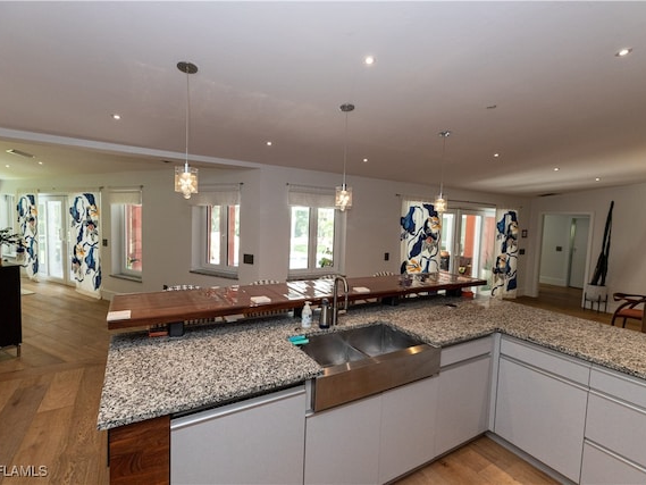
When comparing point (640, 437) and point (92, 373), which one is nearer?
point (640, 437)

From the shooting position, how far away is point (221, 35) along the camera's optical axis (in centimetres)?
149

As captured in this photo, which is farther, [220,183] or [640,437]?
[220,183]

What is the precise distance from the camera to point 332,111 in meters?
2.37

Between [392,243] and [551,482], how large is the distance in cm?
354

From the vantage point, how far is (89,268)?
20.0 ft

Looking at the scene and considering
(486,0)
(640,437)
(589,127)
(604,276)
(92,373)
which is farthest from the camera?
(604,276)

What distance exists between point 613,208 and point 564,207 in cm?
82

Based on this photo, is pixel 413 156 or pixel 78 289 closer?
pixel 413 156

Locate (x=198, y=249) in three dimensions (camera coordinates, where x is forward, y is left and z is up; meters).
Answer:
(4.71, 1.83, -0.10)

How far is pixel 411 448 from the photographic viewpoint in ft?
6.16

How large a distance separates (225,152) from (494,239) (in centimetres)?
580

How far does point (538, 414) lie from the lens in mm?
1952

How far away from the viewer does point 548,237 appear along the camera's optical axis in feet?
27.5

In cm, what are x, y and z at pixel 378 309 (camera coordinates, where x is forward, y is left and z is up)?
(256, -46, -55)

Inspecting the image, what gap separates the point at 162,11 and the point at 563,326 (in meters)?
2.98

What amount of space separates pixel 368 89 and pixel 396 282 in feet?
5.47

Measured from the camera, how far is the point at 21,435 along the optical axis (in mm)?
2285

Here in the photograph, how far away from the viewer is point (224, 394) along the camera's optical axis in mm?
1282

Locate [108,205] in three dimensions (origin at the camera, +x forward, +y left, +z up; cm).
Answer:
(565, 375, 66)

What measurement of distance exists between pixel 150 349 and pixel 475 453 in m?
2.20

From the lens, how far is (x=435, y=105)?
2.22 meters

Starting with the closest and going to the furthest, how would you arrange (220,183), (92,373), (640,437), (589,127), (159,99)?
(640,437) → (159,99) → (589,127) → (92,373) → (220,183)
